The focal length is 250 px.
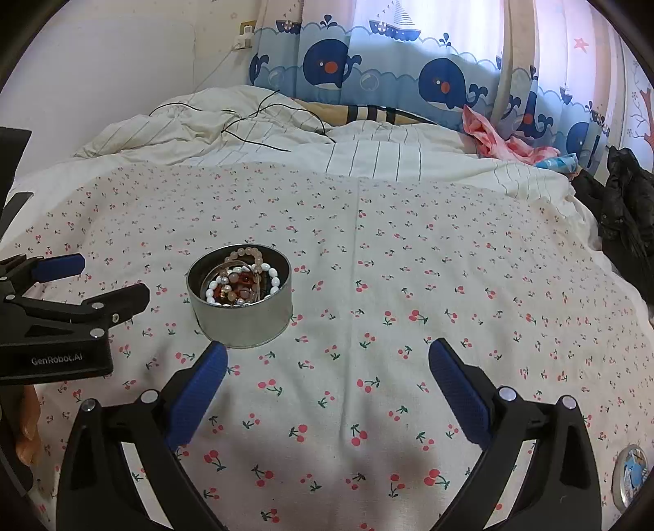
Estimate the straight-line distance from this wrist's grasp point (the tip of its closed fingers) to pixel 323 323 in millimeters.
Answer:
95

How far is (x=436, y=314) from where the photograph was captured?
0.752 ft

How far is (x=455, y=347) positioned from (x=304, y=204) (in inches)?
12.47

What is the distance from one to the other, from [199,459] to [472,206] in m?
0.541

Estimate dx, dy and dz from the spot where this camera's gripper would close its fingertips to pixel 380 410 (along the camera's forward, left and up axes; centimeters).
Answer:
(3.2, -3.7, -6.2)

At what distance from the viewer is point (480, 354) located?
0.194 meters

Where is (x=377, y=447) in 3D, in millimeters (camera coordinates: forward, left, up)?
(140, -33, -117)

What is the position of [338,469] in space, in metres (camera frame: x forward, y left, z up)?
(0.128, -0.007, -0.128)

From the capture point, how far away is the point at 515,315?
0.216m

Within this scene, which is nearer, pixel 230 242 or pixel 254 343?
pixel 254 343

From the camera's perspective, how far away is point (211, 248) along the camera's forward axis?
30.7 cm

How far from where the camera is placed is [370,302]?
0.798ft

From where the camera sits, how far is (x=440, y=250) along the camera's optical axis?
1.036 feet

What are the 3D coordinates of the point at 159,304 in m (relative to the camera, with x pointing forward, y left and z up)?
(0.220, 0.177, -0.032)

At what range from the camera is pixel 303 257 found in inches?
12.07

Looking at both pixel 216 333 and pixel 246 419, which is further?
pixel 216 333

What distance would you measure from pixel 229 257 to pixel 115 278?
7.10 inches

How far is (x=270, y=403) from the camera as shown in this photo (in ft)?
0.542

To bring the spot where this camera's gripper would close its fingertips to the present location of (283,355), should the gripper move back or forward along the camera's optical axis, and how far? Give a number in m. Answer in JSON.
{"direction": "forward", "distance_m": 0.069}

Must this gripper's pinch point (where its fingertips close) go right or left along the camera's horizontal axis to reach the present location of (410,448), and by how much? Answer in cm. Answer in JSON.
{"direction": "right", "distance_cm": 5.6}

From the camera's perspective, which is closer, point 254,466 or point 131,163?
point 254,466

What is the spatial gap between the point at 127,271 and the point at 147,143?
0.549m

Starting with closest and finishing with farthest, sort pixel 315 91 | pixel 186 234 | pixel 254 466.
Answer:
pixel 254 466, pixel 186 234, pixel 315 91

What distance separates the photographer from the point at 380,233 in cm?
34.2

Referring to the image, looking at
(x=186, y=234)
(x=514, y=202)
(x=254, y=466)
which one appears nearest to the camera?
(x=254, y=466)

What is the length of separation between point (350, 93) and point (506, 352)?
3.352 ft

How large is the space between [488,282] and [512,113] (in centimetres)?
87.4
